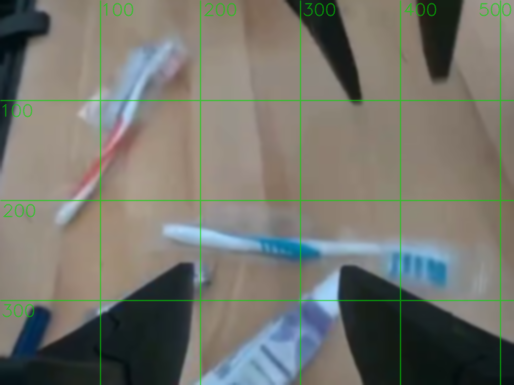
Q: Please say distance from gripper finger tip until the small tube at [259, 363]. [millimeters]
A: 102 mm
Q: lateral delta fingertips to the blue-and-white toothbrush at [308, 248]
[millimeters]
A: Right by 28 mm
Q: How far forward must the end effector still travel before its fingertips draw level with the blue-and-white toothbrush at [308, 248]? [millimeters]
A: 102 mm
